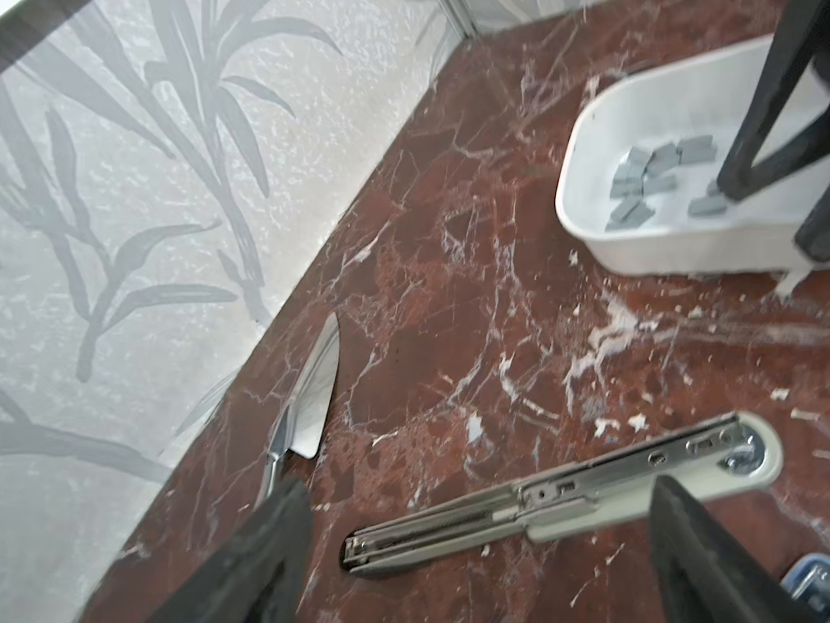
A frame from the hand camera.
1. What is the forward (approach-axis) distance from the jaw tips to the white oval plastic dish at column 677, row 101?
~32.7 centimetres
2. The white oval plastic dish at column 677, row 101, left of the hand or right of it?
Right
